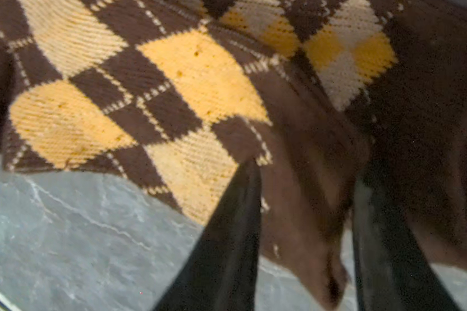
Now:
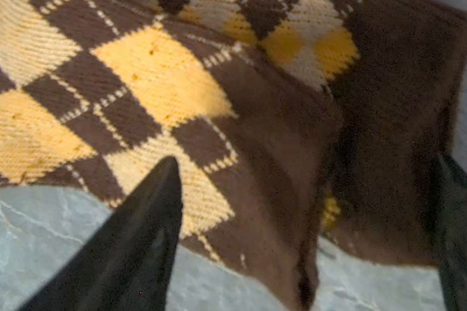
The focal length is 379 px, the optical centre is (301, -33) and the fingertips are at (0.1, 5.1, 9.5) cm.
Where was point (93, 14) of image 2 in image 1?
[142, 13]
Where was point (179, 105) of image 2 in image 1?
[220, 103]
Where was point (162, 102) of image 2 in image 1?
[204, 98]
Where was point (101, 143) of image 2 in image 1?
[142, 134]
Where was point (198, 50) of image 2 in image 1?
[240, 56]
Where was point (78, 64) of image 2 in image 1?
[124, 59]
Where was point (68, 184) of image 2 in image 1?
[108, 171]
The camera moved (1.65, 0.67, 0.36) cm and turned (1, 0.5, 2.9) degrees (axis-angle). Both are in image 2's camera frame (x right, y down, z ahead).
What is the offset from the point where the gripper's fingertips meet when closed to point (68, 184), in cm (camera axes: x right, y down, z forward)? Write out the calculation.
Match in image 1: (108, 171)
Lens distortion: small
Corrected for the turn = (108, 171) rotated by (-1, -0.5, -2.9) degrees = (113, 190)
Shift in x = 113 - 68 = 45 px
Pixels from centre = 113 - 301 = -188 px
Depth = (focal length * move right - pixels from centre * move ahead) / shift = (379 * 1.65 - (-188) * 0.36) / 45 = (625.35 - (-67.68)) / 45 = 693.03 / 45 = 15.4 cm
Right of the camera ~ -9.5 cm
Down from the camera ~ 8.3 cm
From the fingertips = (right, down, depth) - fingertips = (-9.5, 8.3, 15.4) - (0.1, 5.1, 9.5) = (-9.6, 3.2, 5.9) cm
Would closing now pinch that exact spot? no
